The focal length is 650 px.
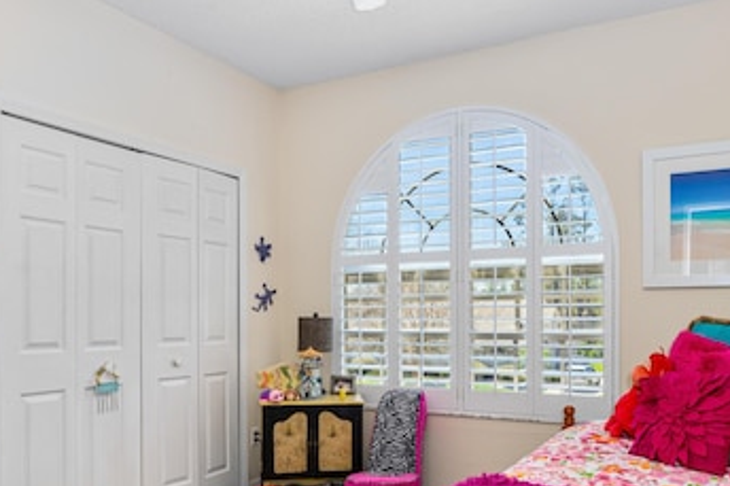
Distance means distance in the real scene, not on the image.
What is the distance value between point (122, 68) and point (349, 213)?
152 centimetres

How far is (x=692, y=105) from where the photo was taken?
10.8 feet

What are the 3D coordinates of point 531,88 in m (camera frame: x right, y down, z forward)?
(0.96, -0.87, 3.77)

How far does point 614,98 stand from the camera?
3.52 metres

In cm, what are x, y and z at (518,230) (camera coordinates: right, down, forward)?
(89, -6, 371)

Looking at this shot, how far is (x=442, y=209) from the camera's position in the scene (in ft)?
13.0

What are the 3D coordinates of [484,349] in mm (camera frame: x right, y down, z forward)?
(705, 625, 3728)

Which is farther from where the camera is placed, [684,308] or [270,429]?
[270,429]

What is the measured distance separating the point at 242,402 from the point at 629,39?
10.2 ft

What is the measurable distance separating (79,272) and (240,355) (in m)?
1.21

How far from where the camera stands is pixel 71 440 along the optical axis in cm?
318

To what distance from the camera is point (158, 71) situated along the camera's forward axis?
3.84 metres

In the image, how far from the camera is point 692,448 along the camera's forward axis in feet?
6.83

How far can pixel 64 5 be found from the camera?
3.39m

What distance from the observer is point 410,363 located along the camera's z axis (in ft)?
13.0

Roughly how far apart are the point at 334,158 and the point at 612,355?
219 cm

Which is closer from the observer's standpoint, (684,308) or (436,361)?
(684,308)

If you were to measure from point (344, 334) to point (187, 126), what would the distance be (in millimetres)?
1575

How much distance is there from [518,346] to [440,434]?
28.3 inches

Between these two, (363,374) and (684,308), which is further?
(363,374)

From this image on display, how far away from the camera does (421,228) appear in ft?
13.2
